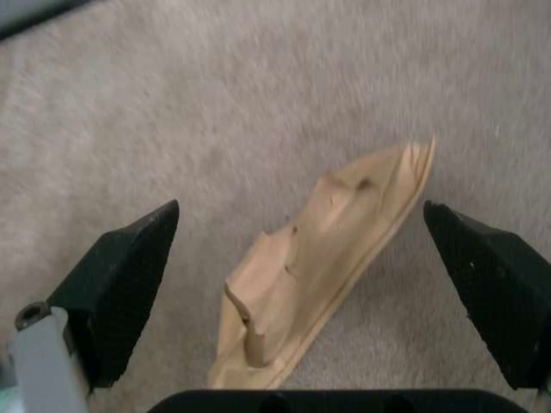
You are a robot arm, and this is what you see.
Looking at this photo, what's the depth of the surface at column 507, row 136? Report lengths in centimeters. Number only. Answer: 20.7
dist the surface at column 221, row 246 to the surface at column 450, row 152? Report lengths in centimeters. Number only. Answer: 19.0
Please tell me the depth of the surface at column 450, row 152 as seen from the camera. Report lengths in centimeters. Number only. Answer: 21.3
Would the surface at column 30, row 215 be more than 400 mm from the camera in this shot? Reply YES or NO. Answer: NO
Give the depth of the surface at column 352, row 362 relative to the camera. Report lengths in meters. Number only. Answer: 0.194
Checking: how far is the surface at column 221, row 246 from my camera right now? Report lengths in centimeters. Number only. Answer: 23.7
